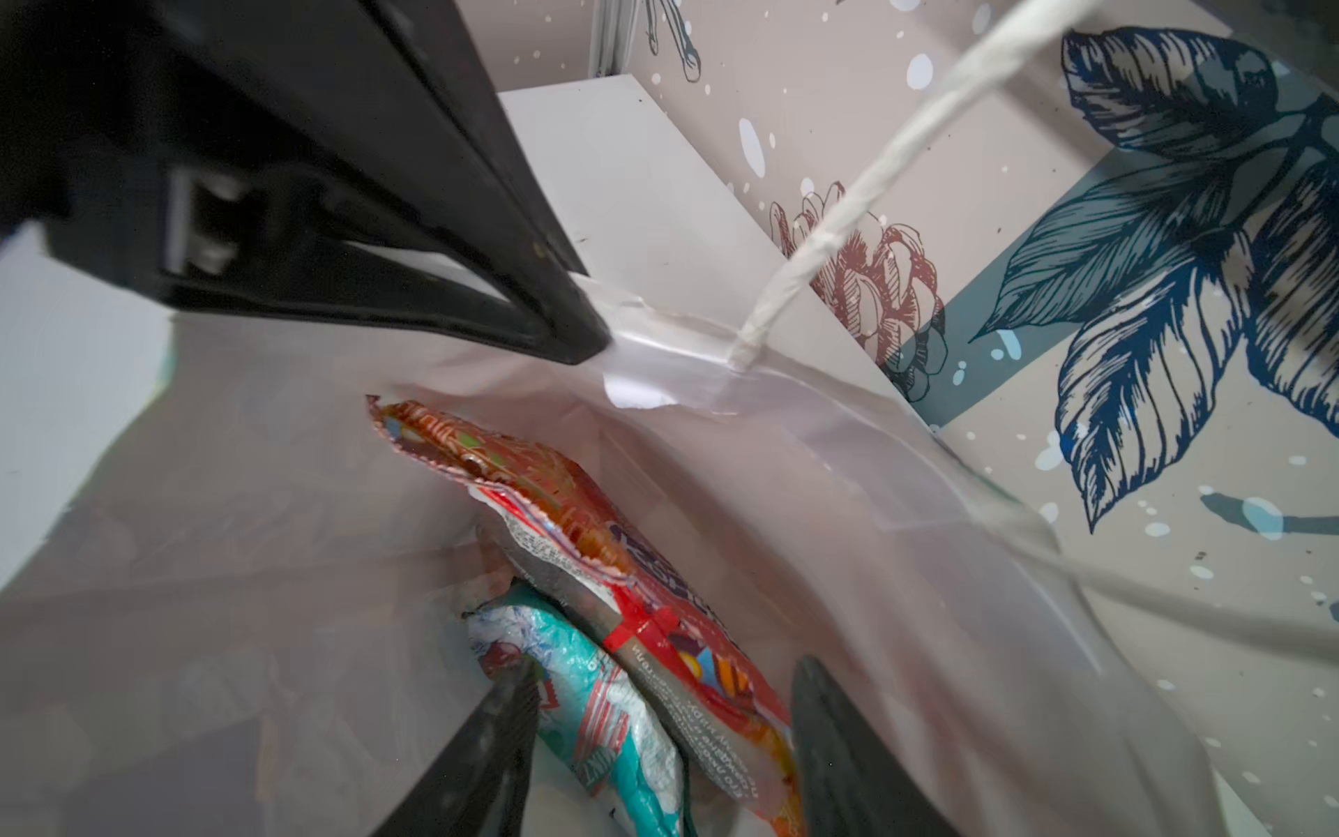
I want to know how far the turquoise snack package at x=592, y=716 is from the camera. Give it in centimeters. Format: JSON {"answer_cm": 21.7}
